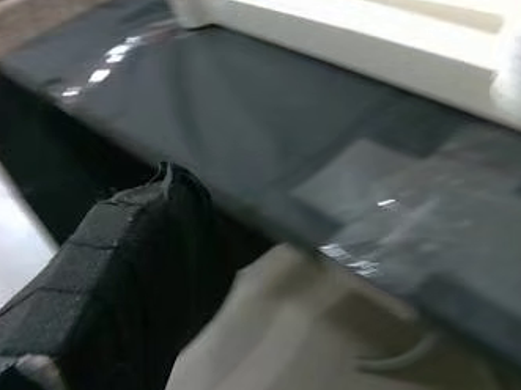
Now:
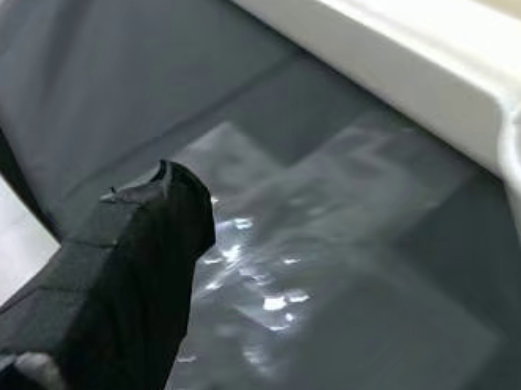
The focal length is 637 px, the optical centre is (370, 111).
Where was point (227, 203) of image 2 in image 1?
[389, 184]
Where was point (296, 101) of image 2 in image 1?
[410, 121]
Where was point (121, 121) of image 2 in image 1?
[273, 146]
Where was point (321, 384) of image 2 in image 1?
[499, 260]
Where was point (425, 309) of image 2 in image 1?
out of view
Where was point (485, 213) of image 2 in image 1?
out of view
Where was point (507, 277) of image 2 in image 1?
out of view
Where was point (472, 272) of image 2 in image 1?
out of view
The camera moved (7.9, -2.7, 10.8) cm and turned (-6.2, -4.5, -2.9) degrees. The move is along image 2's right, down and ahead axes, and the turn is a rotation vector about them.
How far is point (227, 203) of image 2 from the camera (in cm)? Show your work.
In image 1: (389, 184)
Lens distortion: small
With the camera's turn undone = (389, 184) rotated by (6.2, 4.5, 2.9) degrees = (437, 117)
Disparity in x = 437 − 227 = 210 px
Pixels from centre = 437 − 370 = 67 px
Depth = (focal length × move right − pixels from centre × move ahead) ÷ disparity = (637 × 7.9 − 67 × 10.8) ÷ 210 = (5032.3 − 723.6) ÷ 210 = 4308.7 ÷ 210 = 20.5 cm
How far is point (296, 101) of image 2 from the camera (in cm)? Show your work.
In image 1: (410, 121)
Lens distortion: small
With the camera's turn undone = (410, 121) rotated by (6.2, 4.5, 2.9) degrees = (462, 55)
Disparity in x = 462 − 296 = 166 px
Pixels from centre = 462 − 370 = 92 px
Depth = (focal length × move right − pixels from centre × move ahead) ÷ disparity = (637 × 7.9 − 92 × 10.8) ÷ 166 = (5032.3 − 993.6) ÷ 166 = 4038.7 ÷ 166 = 24.3 cm
